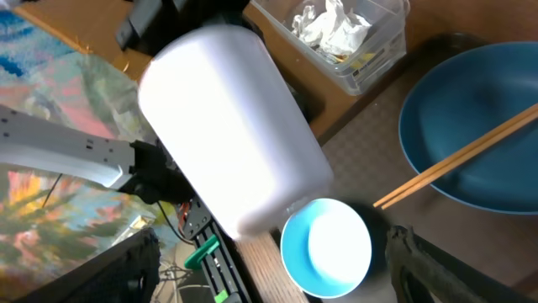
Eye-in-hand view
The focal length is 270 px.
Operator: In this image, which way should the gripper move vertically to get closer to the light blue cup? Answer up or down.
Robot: Down
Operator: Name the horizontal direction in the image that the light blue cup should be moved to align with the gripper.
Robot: Left
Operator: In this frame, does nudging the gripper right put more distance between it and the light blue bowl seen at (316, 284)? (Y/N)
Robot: N
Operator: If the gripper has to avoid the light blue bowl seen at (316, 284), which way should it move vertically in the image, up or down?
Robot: Up
